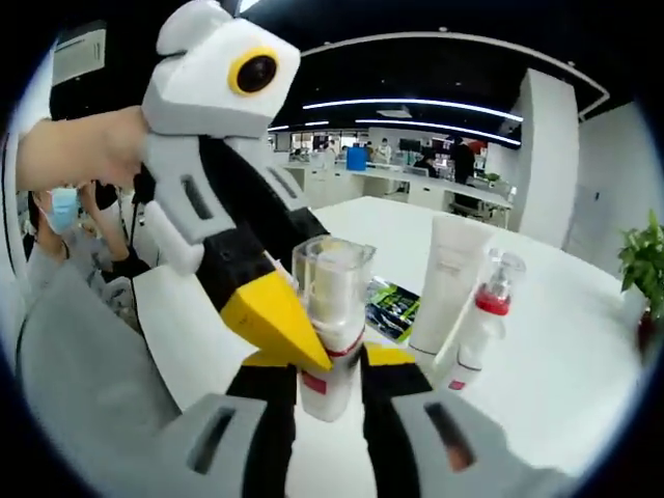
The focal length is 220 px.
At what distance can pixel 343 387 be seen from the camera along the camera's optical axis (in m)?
0.10

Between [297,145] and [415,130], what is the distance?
3118 mm

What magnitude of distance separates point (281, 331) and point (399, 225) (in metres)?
0.73

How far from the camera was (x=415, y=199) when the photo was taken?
2.20 meters

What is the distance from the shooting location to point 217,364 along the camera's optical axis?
219mm

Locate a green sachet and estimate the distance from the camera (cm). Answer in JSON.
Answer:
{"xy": [388, 305], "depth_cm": 34.3}

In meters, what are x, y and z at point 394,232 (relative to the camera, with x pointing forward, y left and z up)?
(0.662, -0.203, 0.048)

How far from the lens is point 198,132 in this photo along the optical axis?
0.08 metres

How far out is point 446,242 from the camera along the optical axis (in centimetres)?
17.6

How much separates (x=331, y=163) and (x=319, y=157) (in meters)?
0.22

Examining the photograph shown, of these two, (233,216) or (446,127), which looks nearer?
(233,216)

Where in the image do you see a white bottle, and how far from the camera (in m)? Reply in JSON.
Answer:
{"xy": [328, 343], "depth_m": 0.082}

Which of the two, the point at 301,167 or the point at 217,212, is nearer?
the point at 217,212

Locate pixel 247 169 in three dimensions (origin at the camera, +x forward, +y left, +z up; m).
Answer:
(0.111, 0.046, 0.044)

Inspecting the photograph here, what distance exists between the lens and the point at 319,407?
0.336 feet

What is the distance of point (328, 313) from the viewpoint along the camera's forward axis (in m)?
0.08

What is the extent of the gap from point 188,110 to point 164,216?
0.05 metres

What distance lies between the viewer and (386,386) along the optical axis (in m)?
0.07

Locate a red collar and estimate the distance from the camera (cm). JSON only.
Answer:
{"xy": [493, 304], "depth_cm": 15.0}

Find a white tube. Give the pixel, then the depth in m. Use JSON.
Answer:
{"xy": [448, 278], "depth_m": 0.180}

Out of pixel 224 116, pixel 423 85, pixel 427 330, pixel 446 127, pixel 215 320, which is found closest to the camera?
pixel 224 116
